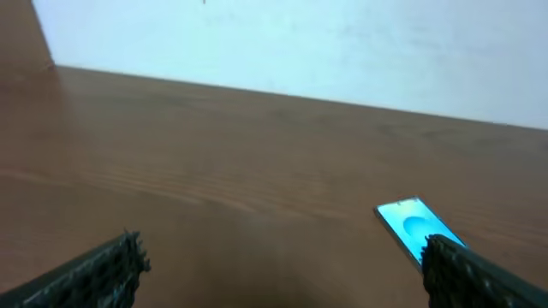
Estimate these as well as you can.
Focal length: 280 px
> How far across, left or right, is the phone at pixel (412, 222) from the jaws? Answer in a sentence.
To line the gripper up with the phone at pixel (412, 222), it needs to move 15.8 centimetres right.
